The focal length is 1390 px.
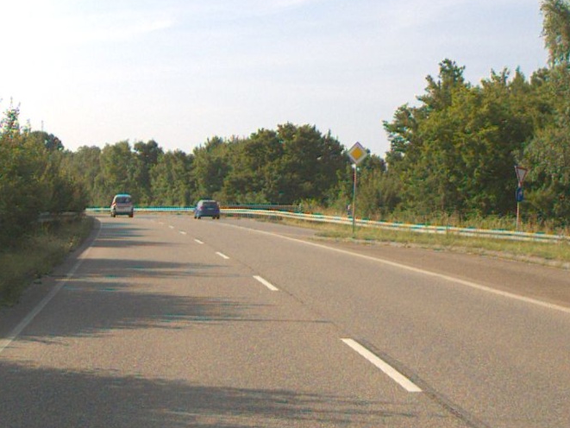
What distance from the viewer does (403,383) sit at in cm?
1135

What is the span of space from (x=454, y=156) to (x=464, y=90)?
299 centimetres

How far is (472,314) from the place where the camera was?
17.9 m

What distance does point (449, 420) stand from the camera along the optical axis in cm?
959

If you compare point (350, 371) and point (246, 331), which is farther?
point (246, 331)

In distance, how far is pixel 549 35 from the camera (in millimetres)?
58776

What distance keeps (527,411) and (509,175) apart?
55172mm

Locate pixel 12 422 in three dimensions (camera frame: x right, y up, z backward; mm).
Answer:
(-1811, -1324, -9187)

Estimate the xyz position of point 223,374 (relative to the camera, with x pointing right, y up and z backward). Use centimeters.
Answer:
(-52, -129, -1176)

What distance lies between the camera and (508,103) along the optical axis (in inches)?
2654

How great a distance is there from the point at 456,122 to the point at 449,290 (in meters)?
43.2

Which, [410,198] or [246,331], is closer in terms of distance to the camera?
[246,331]

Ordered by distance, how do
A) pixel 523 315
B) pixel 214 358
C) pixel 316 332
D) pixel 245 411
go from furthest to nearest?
pixel 523 315 → pixel 316 332 → pixel 214 358 → pixel 245 411

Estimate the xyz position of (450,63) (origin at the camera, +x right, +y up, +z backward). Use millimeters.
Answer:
(9194, 8008, -78476)

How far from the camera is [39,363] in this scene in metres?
12.4

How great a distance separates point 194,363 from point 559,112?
49734mm

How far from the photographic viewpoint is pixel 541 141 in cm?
6046

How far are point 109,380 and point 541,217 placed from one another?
174 feet

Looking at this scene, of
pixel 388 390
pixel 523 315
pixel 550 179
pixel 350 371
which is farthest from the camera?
pixel 550 179

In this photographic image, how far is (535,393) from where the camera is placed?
1096 centimetres

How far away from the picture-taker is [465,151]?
209 feet

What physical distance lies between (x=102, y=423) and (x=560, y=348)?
6.37 meters

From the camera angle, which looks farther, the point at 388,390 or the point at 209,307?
the point at 209,307
